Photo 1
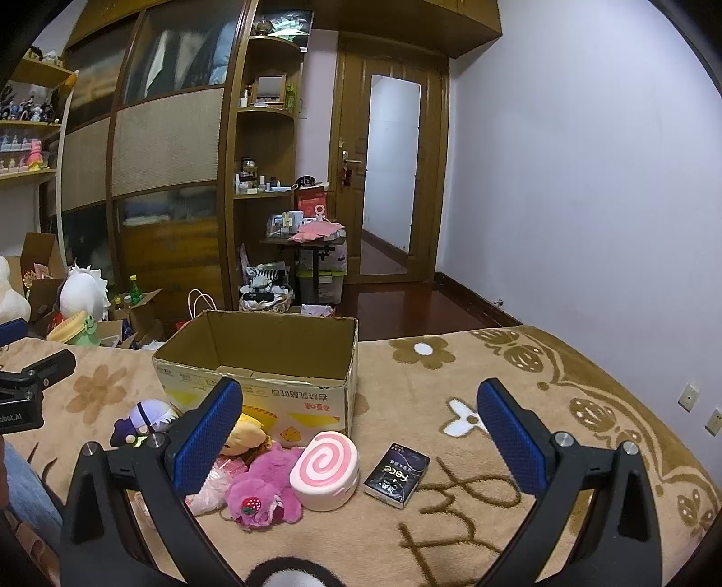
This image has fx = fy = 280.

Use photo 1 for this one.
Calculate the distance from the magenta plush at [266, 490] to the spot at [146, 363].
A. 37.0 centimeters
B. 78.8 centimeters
A
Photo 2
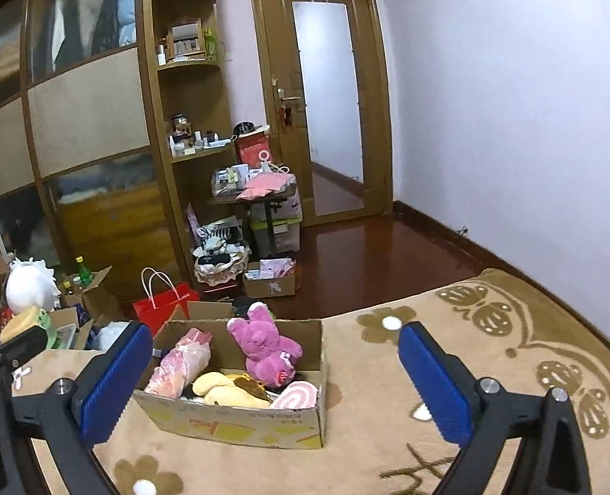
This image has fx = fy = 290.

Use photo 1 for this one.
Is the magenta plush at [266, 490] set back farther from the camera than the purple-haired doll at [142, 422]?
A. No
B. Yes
A
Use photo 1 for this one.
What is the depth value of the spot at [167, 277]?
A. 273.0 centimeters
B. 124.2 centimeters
B
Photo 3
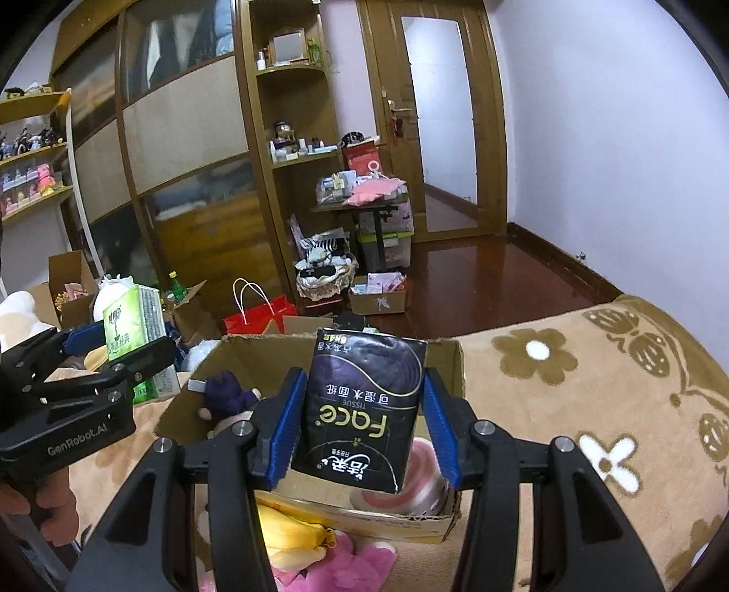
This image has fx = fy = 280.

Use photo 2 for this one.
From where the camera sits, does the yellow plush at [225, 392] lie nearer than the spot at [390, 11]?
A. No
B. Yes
B
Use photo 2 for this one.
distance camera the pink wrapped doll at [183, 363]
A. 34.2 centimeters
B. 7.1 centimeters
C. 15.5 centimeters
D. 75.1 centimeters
A
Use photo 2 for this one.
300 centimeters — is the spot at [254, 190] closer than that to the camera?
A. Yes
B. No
A
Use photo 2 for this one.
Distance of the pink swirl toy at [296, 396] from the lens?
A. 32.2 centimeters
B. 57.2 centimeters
A
